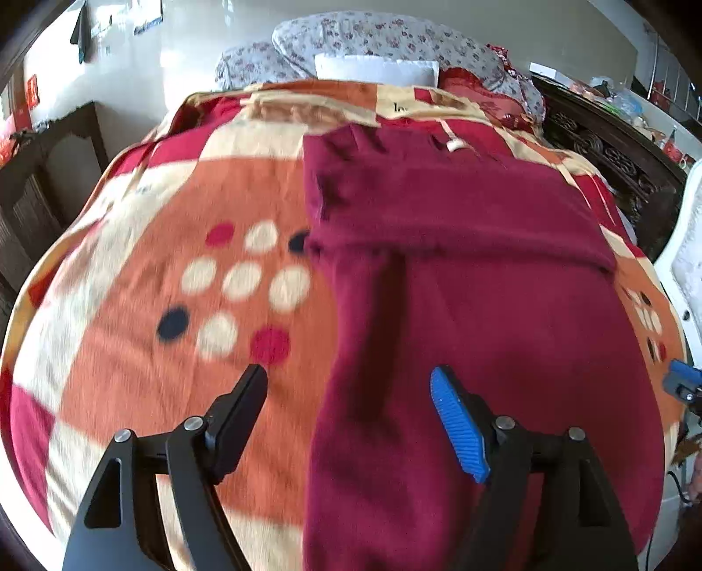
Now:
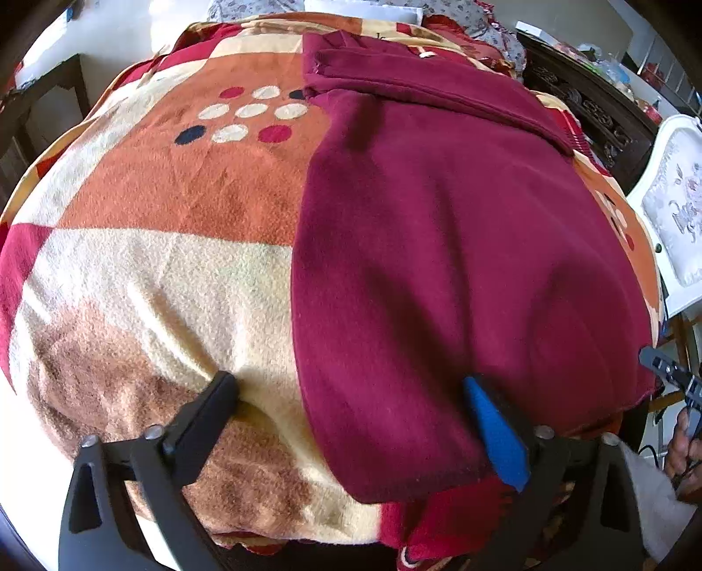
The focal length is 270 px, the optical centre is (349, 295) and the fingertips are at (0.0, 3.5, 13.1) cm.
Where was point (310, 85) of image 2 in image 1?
[313, 242]
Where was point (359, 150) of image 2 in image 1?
[371, 416]
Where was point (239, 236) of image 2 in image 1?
[247, 507]
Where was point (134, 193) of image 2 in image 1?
[126, 414]
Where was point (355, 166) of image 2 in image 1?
[366, 449]
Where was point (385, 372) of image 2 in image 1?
out of view
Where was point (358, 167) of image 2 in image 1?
[370, 449]
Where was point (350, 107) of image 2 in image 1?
[363, 305]
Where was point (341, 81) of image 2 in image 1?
[351, 238]
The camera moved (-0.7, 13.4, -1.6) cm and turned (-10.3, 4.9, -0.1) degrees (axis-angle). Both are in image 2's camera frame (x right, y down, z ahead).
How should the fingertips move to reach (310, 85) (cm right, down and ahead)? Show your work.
Match in image 1: (313, 242)
Lens distortion: too large to triangulate
Depth by eye ≈ 21.3 cm
Right of the camera ≈ -4.0 cm
Down from the camera ≈ -21.5 cm
From the fingertips = (right, down, depth) - fingertips = (-4.0, -21.5, 21.3) - (0.0, 3.5, 13.1) = (-4.0, -25.0, 8.2) cm
If I closed now, would that point be between the fingertips? no
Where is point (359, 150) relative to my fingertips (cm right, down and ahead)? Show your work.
Match in image 1: (371, 416)
Lens distortion: too large to triangulate
Depth by eye ≈ 16.3 cm
Right of the camera ≈ 0.6 cm
Down from the camera ≈ -9.7 cm
From the fingertips = (right, down, depth) - fingertips = (0.6, -9.7, 16.3) - (0.0, 3.5, 13.1) = (0.6, -13.2, 3.2) cm
If I closed now, would that point be between the fingertips? no
